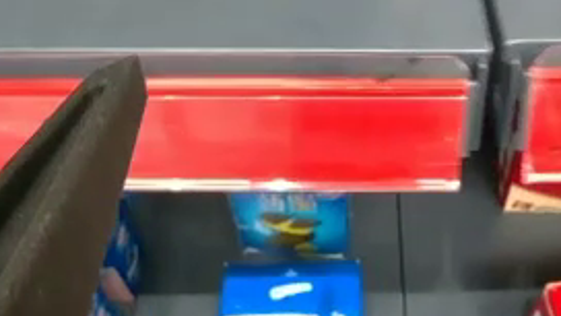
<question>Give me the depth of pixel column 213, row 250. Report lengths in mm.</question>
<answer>618 mm</answer>
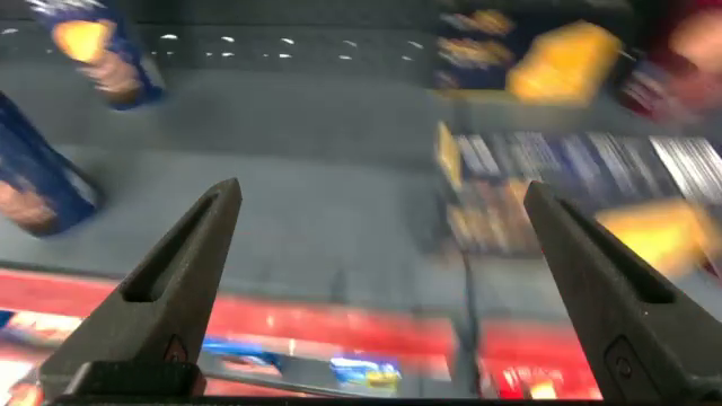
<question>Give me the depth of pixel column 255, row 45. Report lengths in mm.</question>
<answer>454 mm</answer>
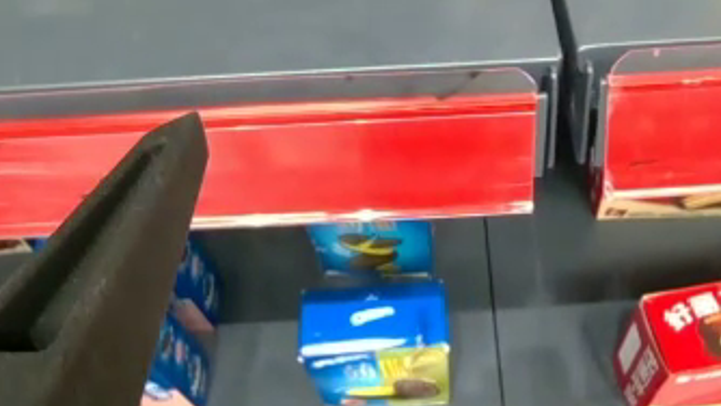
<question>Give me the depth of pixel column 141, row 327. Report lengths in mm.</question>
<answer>100 mm</answer>
